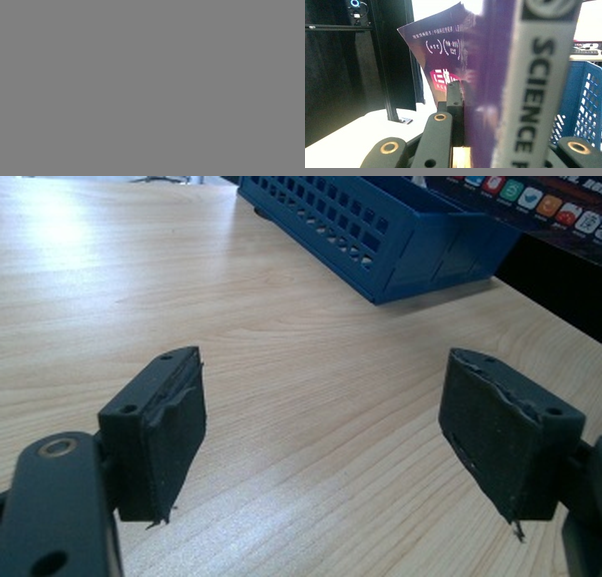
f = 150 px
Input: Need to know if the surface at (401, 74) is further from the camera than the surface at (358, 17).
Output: yes
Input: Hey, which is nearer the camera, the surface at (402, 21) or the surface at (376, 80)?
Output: the surface at (402, 21)
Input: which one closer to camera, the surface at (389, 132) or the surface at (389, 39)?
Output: the surface at (389, 132)
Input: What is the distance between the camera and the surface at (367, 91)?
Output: 1.53 m
